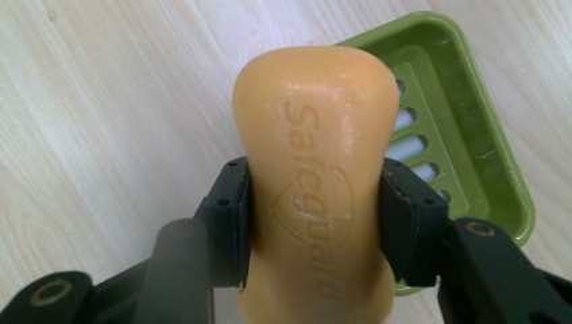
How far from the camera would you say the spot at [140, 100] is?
182 millimeters
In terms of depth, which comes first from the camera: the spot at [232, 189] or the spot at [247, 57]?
the spot at [232, 189]
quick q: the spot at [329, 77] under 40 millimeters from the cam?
no
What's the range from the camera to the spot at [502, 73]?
178 millimeters
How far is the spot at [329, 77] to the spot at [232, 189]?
38 millimeters
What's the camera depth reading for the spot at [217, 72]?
180 millimeters
